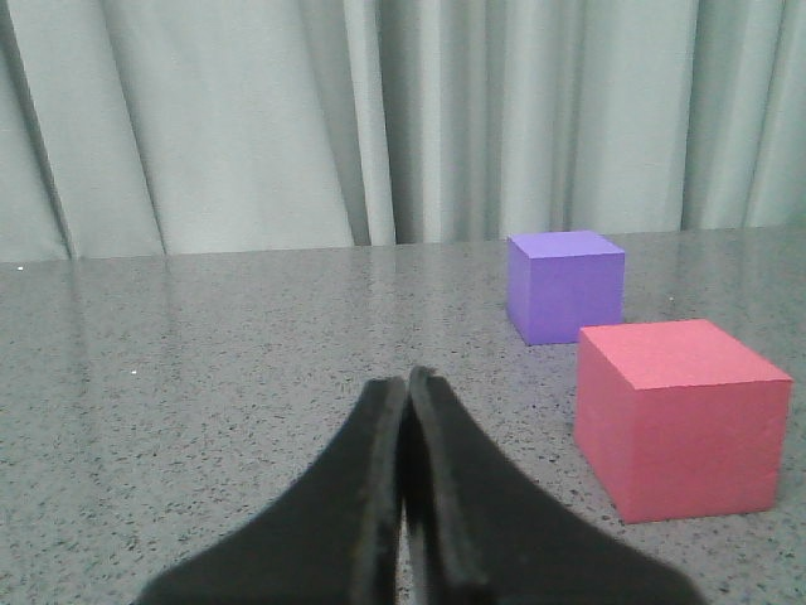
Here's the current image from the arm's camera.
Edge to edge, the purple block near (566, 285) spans 82 millimeters.
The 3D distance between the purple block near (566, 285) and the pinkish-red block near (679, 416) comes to 167 millimeters.
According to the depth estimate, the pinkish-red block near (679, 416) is 230 millimeters from the camera.
